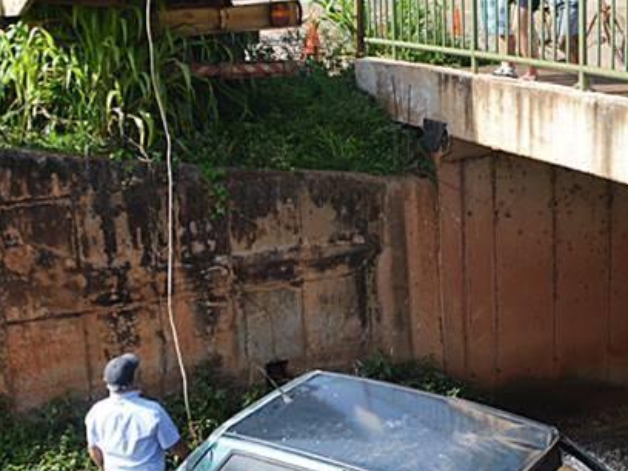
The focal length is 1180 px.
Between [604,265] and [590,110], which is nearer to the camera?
[590,110]

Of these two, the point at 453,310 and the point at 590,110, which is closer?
the point at 590,110

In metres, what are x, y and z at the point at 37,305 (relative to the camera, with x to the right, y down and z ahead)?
(-2.07, 0.53, 8.88)

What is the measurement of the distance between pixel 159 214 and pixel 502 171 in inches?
117

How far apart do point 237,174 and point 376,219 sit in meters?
1.27

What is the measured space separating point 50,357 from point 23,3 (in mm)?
2606

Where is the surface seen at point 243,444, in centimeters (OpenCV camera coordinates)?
(-37, 109, 614)

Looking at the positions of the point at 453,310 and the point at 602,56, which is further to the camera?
the point at 453,310

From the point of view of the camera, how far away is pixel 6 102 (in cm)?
925

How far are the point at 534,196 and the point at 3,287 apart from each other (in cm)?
448

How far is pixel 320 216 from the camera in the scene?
9.61m

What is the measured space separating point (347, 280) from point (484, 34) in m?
2.26

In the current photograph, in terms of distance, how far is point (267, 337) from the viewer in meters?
9.56

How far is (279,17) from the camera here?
9.40 metres

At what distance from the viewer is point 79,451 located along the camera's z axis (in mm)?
8726

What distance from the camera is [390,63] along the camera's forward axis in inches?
404

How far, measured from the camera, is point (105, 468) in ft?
22.3

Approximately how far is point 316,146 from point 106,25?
1921 millimetres

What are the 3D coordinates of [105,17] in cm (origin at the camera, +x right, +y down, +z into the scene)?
(-160, -167, 922)

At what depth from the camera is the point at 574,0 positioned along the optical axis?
813 cm

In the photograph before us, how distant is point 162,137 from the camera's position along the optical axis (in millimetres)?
9344
